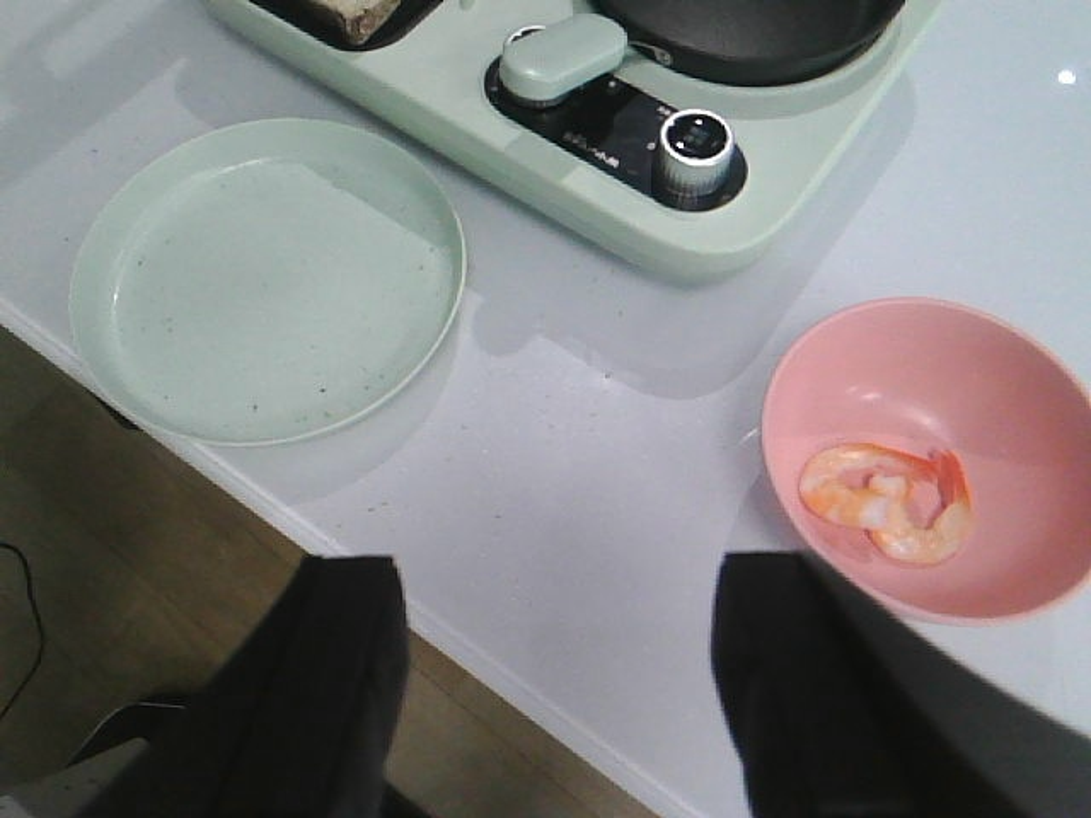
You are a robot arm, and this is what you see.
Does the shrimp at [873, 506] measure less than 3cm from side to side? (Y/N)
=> N
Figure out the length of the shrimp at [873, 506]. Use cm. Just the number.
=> 7.1
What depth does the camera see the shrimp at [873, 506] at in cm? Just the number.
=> 34.9
